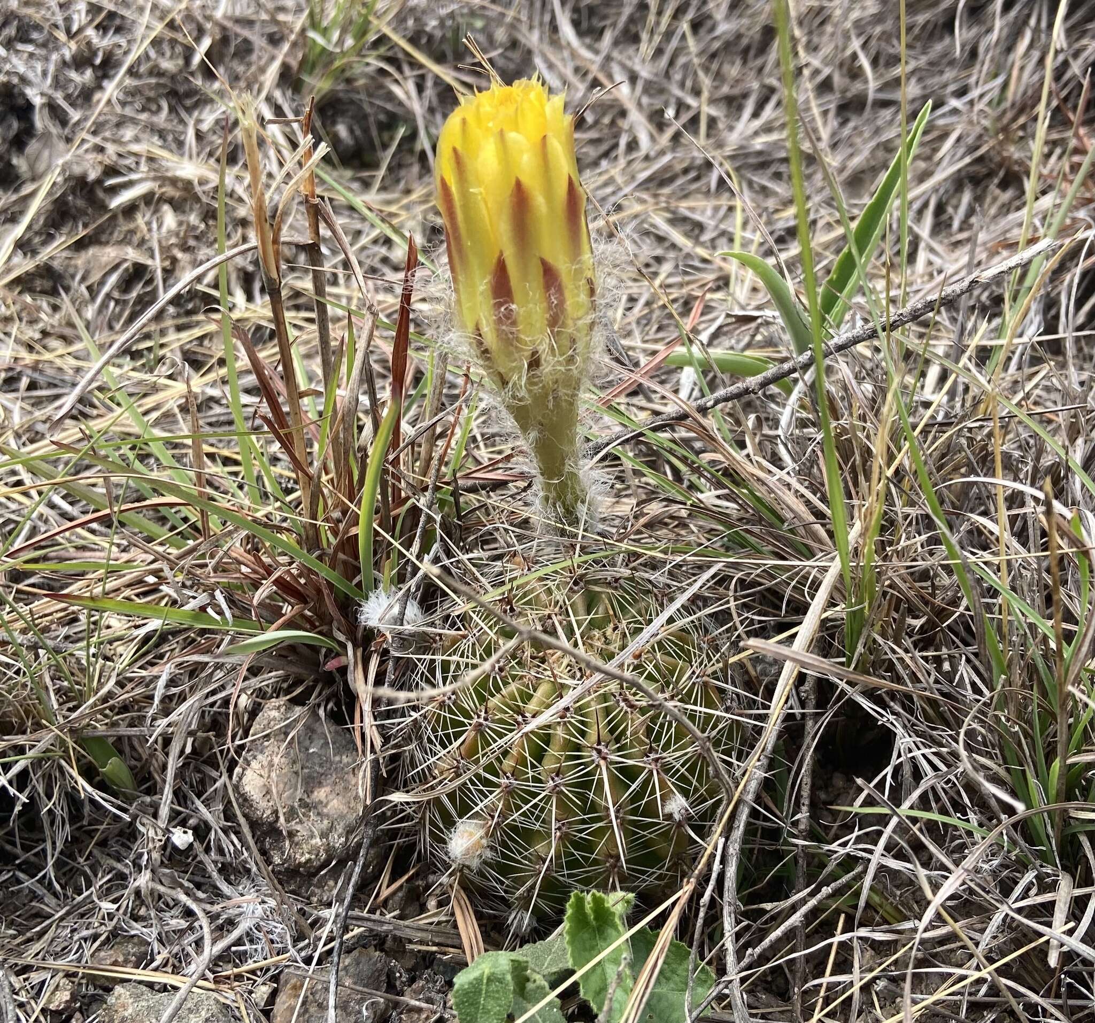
How far is the cactus at 536,710 from where the picture was taken? Answer in a sentence.
The cactus at 536,710 lies at roughly 24.6 centimetres from the camera.
Between the small rock at 299,788 and the hairy flower tube, which is further from where the shot was taken? Answer in a sentence.
Between the hairy flower tube and the small rock at 299,788, the greater distance from the camera belongs to the small rock.
What's the camera depth reading for the green grass blade at 866,233? Answer in a sentence.
Judging by eye, the green grass blade at 866,233 is 29.1 centimetres from the camera.
camera to the round green cactus body distance pls
Answer in a sentence.
The camera is separated from the round green cactus body by 24.4 centimetres.
Find the distance between the thin branch at 829,350 and the camera. Answer in a sentence.
From where the picture was taken, the thin branch at 829,350 is about 27.7 centimetres away.
